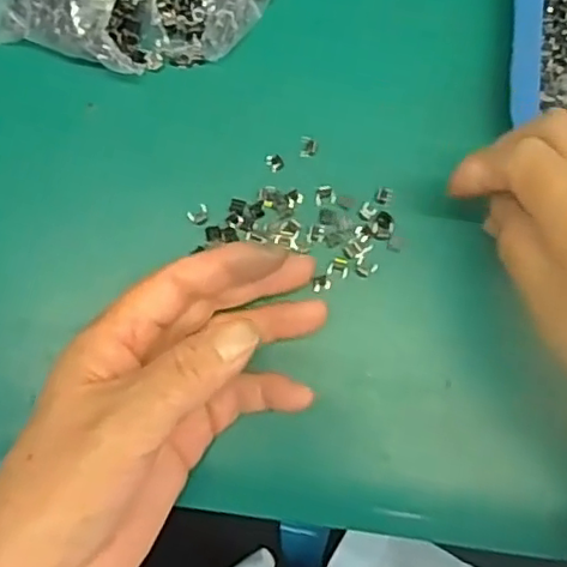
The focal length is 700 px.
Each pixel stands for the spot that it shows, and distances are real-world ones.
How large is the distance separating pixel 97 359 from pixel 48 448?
33 mm

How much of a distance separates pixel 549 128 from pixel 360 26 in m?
0.13

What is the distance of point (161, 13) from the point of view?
0.31 metres

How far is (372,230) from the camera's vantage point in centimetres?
31.6

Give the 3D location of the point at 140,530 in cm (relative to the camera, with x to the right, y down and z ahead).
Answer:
(-5.2, 8.8, 27.2)

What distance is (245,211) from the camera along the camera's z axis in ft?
1.04

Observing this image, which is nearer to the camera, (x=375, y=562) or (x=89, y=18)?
(x=89, y=18)

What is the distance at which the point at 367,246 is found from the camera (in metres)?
0.32

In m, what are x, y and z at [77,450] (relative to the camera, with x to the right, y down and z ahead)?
(-0.066, 0.052, 0.233)

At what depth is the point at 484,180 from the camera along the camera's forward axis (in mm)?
262

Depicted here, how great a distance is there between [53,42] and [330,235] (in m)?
0.16

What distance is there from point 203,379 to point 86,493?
1.94 inches

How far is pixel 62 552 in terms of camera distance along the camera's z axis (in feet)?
0.76

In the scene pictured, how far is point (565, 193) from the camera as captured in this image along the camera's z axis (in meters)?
0.24

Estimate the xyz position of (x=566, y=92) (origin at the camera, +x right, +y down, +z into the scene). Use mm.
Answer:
(132, -89, 321)

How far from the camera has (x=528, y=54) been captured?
312 millimetres

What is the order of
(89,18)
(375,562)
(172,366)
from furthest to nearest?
1. (375,562)
2. (89,18)
3. (172,366)

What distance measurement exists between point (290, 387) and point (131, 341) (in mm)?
70

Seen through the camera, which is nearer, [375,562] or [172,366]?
[172,366]

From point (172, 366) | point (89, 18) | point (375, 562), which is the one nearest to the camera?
point (172, 366)

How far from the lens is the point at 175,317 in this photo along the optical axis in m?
0.27

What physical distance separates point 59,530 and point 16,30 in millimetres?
223
